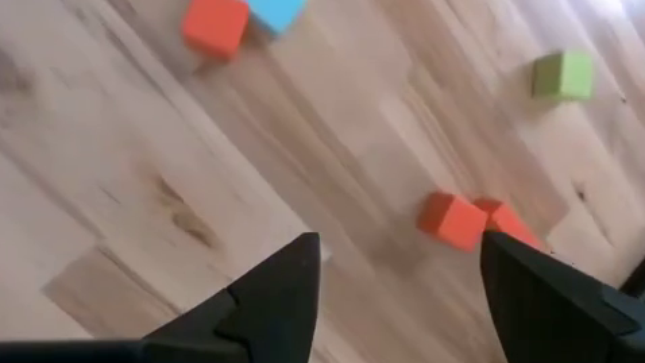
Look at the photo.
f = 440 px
In terms of distance from the camera, by what margin does the spot at pixel (x=211, y=8) exceed the spot at pixel (x=226, y=316)?
about 17.4 cm
i need the depth for the spot at pixel (x=262, y=211)
about 28.4 cm
Measure how much further back the spot at pixel (x=512, y=109) is relative to the spot at pixel (x=53, y=109).
about 6.5 cm
